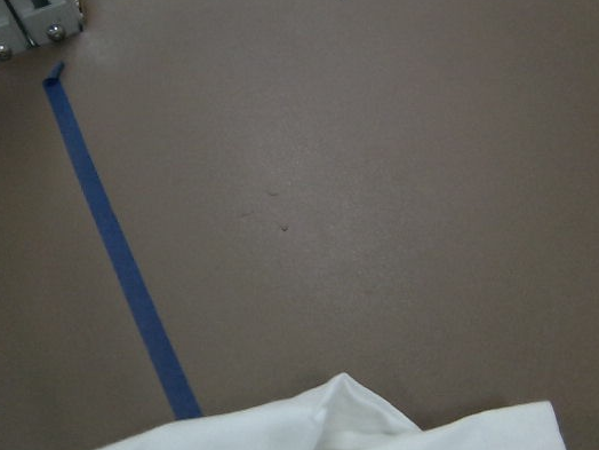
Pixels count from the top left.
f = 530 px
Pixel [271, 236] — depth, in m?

0.251

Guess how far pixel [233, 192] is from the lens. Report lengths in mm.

265

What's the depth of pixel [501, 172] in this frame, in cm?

26.3

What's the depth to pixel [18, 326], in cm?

23.2

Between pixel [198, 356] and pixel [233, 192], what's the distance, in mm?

84

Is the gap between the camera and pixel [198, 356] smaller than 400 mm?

yes

